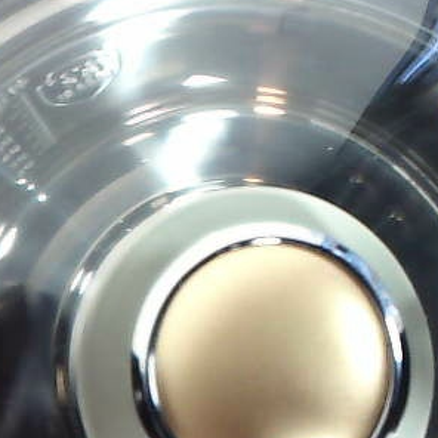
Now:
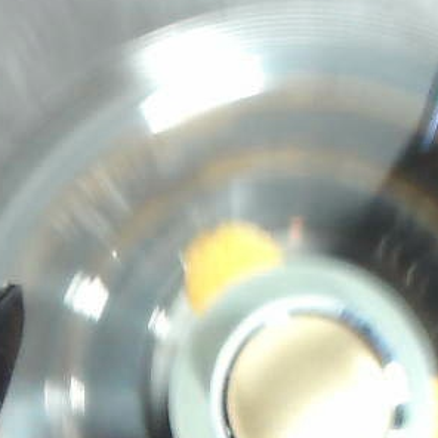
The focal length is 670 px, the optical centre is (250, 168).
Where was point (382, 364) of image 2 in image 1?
[379, 308]
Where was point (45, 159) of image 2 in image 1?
out of view
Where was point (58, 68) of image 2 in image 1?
out of view
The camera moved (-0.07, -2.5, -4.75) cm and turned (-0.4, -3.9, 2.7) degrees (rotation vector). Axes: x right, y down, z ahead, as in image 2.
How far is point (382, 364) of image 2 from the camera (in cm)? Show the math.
Same point in image 1: (379, 308)
Lens distortion: small
Without the rotation = (379, 308) rotated by (0.4, 3.9, -2.7) degrees = (433, 298)
Disparity in y = 298 - 364 = -66 px
Pixels from centre = 298 - 168 = 130 px
Depth = (focal length · move down - pixels from centre · move ahead) / disparity = (670 · (-2.5) - 130 · (-4.75)) / (-66) = (-1675 - (-617.5)) / (-66) = -1057.5 / (-66) = 16.0 cm
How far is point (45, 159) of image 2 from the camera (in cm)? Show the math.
Same point in image 1: out of view, so can't triangulate
Depth ≈ 23.1 cm
